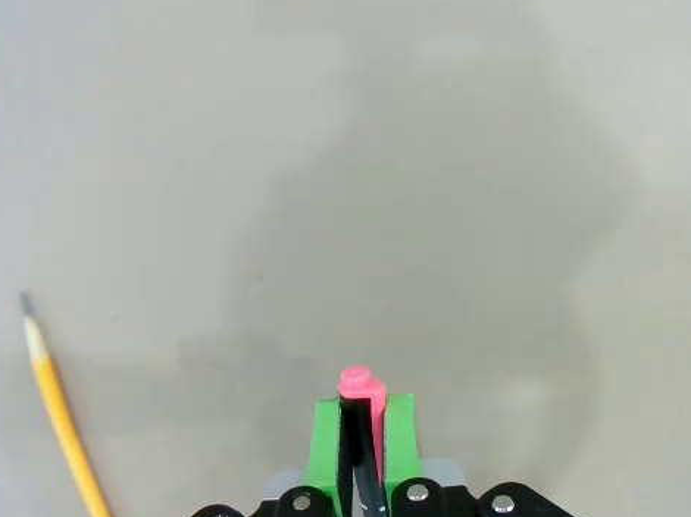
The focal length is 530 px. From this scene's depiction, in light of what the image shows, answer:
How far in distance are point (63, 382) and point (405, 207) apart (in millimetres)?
147

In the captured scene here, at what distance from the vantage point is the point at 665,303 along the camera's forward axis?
168mm

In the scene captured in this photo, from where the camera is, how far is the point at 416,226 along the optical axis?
16.4 centimetres

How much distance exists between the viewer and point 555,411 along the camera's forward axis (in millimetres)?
182

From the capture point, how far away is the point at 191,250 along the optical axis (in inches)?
6.68

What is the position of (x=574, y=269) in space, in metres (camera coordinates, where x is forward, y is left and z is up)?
(0.166, -0.076, -0.003)

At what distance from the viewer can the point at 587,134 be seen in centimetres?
15.3

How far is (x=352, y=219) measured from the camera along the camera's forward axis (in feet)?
0.540

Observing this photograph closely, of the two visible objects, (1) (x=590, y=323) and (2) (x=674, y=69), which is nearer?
(2) (x=674, y=69)

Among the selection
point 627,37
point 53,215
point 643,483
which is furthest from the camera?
point 643,483

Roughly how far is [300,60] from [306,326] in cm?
8.5

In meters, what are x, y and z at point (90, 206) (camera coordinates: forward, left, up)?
(0.167, 0.086, 0.018)

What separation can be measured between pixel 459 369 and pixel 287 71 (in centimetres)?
11.3

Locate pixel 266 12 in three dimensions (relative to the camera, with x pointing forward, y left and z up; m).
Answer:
(0.147, 0.024, 0.073)

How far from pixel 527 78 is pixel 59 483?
249 mm

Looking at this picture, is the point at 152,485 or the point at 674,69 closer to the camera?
the point at 674,69

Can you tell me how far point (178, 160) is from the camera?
161 millimetres

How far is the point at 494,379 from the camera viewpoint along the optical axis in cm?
17.9

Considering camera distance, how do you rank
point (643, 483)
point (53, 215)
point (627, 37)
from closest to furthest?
point (627, 37) → point (53, 215) → point (643, 483)

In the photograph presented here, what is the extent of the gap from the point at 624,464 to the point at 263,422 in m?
0.147

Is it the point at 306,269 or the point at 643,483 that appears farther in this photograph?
the point at 643,483

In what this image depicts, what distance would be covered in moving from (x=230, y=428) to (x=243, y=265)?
0.065 meters

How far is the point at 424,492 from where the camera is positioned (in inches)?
3.99
